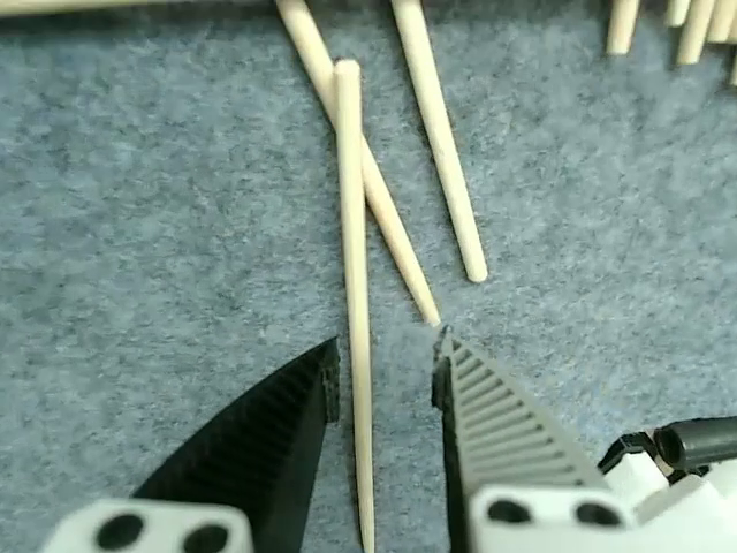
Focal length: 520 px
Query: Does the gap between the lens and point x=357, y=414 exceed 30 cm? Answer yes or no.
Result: no
